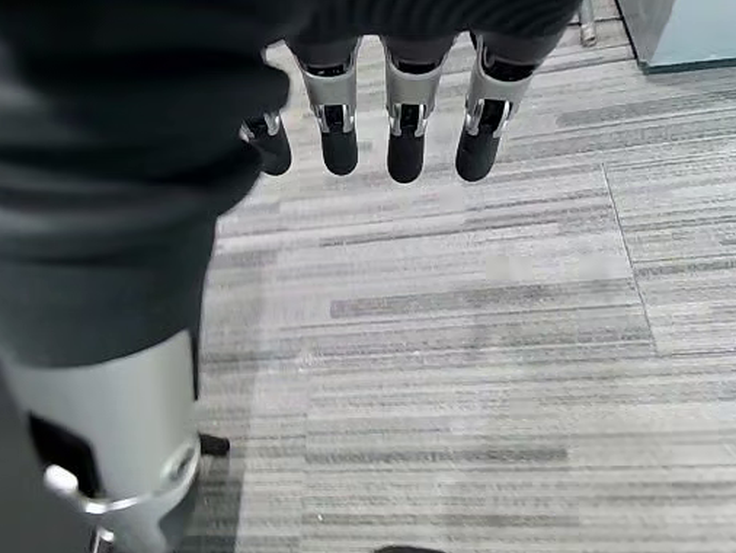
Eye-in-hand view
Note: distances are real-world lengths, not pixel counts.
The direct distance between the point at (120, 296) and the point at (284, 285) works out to 67.9 cm.
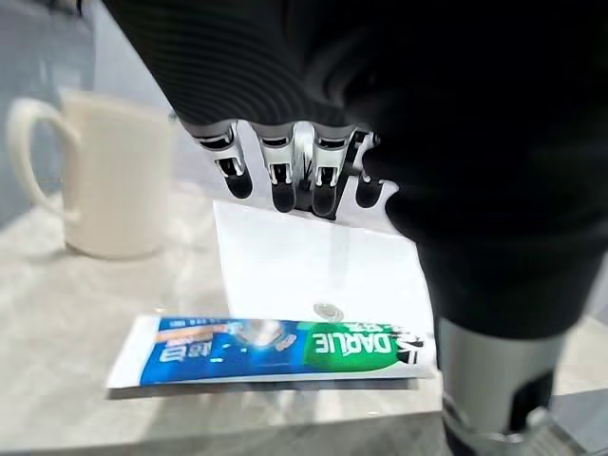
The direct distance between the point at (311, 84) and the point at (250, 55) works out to 1.5 cm.
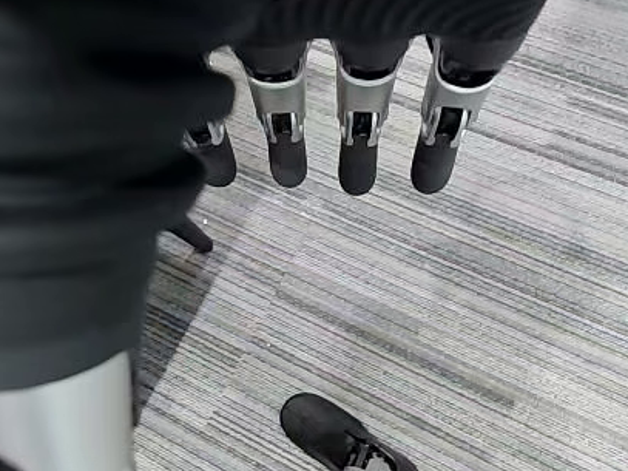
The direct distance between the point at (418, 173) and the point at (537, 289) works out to 47.1 cm.
